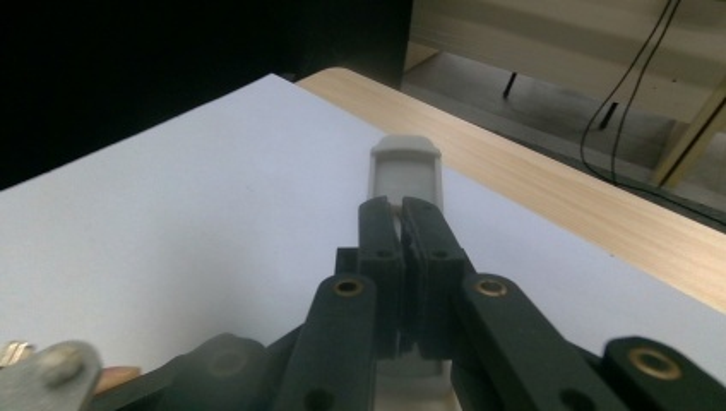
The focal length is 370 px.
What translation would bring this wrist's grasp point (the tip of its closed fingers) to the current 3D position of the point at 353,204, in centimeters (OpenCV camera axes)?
(-1.6, -0.7, 18.5)

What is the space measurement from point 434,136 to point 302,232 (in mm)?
190

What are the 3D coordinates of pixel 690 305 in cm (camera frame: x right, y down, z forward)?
(20.4, 6.3, 22.9)

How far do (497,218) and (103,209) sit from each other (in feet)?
1.026

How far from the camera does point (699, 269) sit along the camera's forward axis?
27.3cm

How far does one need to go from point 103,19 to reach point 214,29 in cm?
18.9

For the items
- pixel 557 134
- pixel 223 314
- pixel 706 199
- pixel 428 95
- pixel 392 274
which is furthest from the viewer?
pixel 428 95

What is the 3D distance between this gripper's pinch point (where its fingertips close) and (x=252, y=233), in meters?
0.189

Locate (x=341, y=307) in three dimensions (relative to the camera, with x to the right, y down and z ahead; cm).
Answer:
(-0.4, 1.8, 6.4)

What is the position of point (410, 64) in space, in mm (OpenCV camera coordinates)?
(238, -705, 1863)

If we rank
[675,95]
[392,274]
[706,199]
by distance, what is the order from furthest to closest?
[706,199] → [675,95] → [392,274]

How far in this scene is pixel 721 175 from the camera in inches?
50.34

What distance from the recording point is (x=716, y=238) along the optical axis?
29.2 cm

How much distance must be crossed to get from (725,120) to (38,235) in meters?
1.501

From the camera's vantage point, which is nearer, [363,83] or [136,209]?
[136,209]

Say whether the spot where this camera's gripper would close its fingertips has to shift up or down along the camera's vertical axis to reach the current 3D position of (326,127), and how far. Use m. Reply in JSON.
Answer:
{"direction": "up", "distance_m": 0.084}

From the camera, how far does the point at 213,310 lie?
0.234m

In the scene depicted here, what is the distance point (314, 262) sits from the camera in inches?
10.17

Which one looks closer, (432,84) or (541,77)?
(541,77)

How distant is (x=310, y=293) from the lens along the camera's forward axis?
0.241 meters

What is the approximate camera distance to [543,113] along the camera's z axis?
5.236 ft

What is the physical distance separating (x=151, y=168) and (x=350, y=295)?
1.083ft

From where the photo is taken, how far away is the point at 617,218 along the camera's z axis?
309 mm

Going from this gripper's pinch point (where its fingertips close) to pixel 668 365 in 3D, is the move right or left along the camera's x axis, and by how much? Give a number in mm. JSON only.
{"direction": "right", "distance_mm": 35}

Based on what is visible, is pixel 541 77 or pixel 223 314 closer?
pixel 223 314

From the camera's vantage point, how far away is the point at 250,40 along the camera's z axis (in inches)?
30.59

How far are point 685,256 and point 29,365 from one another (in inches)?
14.70
